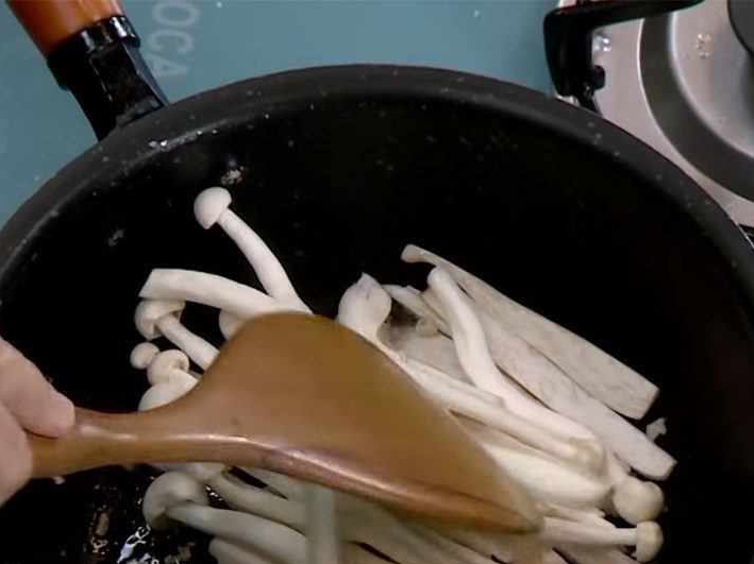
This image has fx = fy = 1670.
Say the depth of the wooden spatula at pixel 307,428.
Along the camera's viewing axis, the wooden spatula at pixel 307,428 is 52.8 cm out.
Determine whether the mushroom cap at pixel 171,496 or the spatula handle at pixel 86,445 is closer to the camera.
Comparing how far the mushroom cap at pixel 171,496 and the spatula handle at pixel 86,445 are from the camera, the nearer is the spatula handle.
Looking at this photo, what's the depth of pixel 213,177?
The z-distance from the camera to pixel 213,177 is 60.5 cm.
In this picture, how far from the camera is pixel 574,428?
Pixel 574,428 appears at a camera distance of 61.3 cm.
need distance the wooden spatula at pixel 307,428 to the mushroom cap at pixel 171,496
In the real scene, the wooden spatula at pixel 307,428 and the mushroom cap at pixel 171,496 are separated by 9.4 cm, point to point.
From pixel 202,156, how far is the spatula handle at pixel 86,445?
The 3D distance between pixel 202,156 and the spatula handle at pixel 86,445 comes to 15.6 cm.
